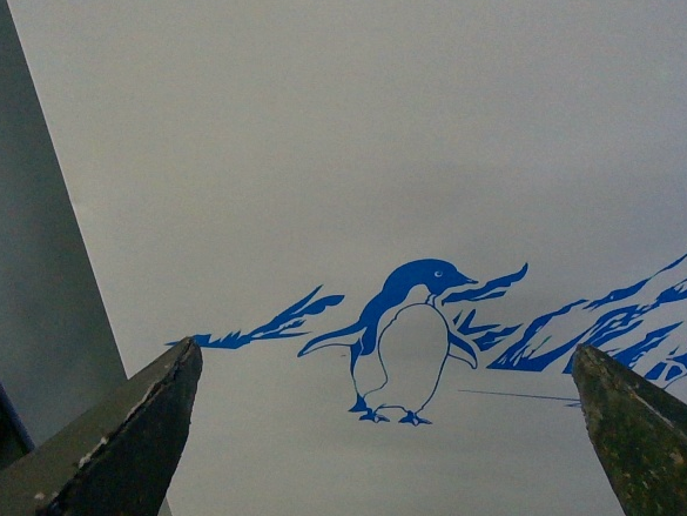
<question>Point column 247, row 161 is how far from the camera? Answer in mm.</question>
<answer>234 mm</answer>
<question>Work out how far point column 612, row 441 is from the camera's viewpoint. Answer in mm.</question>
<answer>87 mm</answer>
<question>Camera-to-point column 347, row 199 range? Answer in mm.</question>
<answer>238 mm</answer>
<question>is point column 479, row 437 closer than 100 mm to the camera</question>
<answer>No</answer>
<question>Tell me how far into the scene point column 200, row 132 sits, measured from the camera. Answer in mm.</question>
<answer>229 mm</answer>
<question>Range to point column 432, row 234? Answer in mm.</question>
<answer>242 mm</answer>
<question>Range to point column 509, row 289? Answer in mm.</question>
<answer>255 mm</answer>
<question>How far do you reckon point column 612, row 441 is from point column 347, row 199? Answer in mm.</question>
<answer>171 mm</answer>
